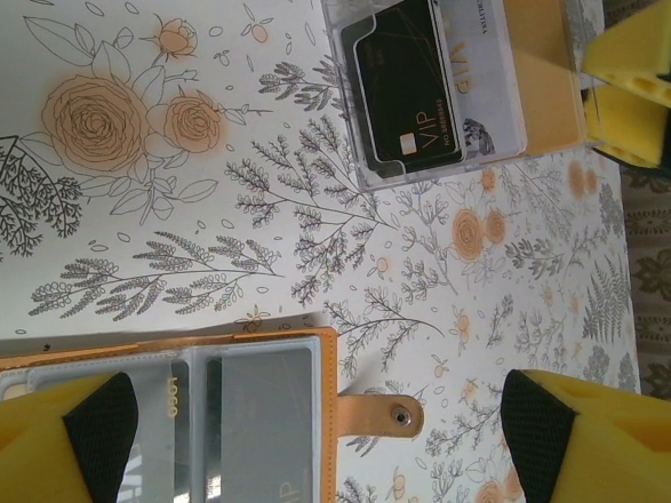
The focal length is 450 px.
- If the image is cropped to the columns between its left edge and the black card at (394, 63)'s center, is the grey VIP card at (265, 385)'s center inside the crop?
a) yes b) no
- a)
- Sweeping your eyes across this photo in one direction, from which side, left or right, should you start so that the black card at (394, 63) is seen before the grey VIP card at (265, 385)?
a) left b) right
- b)
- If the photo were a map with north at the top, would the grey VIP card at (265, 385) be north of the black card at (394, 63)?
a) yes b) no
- b)
